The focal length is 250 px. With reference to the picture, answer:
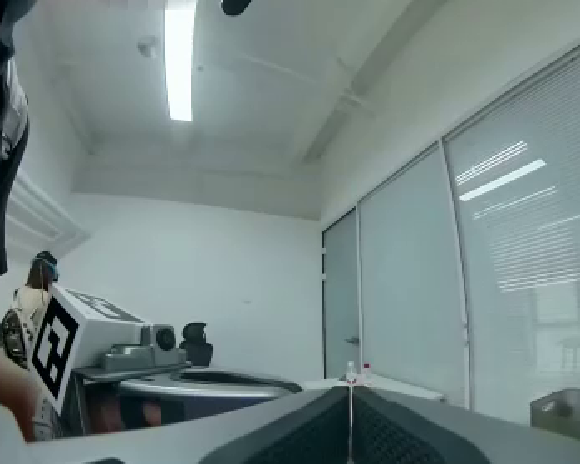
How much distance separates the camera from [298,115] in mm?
2906

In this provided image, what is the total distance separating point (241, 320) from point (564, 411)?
2.751 meters

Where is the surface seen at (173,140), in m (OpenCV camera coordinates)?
(-1.448, -1.124, 3.058)

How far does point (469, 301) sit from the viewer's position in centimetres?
108.2

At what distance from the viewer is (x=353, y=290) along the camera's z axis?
7.511ft

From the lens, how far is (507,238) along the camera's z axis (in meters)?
0.924

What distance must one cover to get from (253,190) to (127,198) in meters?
1.489

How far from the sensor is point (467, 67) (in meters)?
1.241

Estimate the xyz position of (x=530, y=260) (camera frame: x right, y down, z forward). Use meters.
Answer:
(1.051, 0.099, 0.789)

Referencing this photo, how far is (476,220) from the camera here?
112.3 cm

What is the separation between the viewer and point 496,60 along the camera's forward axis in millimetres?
1030

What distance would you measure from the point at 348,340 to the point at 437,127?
1.977 m

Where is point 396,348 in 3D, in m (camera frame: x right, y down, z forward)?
(0.734, 0.830, 1.555)

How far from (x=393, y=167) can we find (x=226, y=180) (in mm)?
2060

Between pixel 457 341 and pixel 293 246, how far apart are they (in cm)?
226.6

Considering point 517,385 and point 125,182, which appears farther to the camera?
point 125,182

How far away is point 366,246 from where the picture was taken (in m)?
2.171

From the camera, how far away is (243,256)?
2.946 m

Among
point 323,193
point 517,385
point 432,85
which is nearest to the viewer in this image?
point 517,385

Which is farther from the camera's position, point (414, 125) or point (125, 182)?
point (125, 182)

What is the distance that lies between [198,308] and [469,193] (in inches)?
105.17

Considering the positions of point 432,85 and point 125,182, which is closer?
point 432,85

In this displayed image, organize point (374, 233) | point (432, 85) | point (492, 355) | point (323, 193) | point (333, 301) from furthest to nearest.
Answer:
point (323, 193) → point (333, 301) → point (374, 233) → point (432, 85) → point (492, 355)
